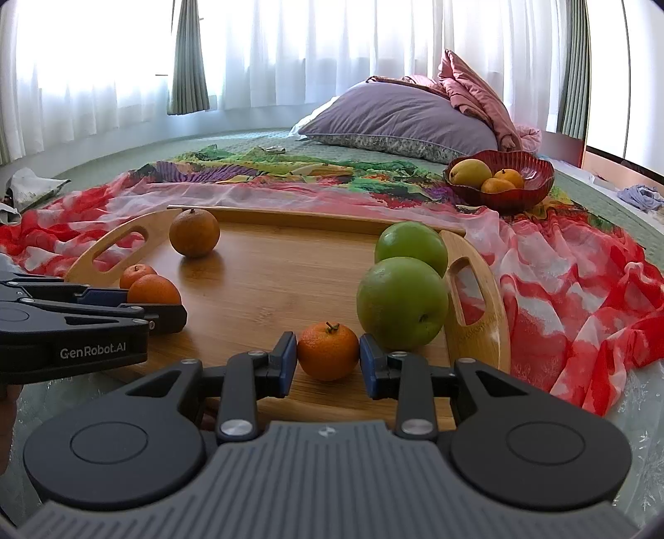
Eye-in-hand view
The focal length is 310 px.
Question: Find the depth of the point at (543,309). In cm, please. Number only.
Answer: 21.7

Question: Find the depth of the point at (155,129). In cm, please. Number only.
Answer: 142.5

Question: Find the depth of the point at (194,292). In cm, please. Number only.
Answer: 24.1

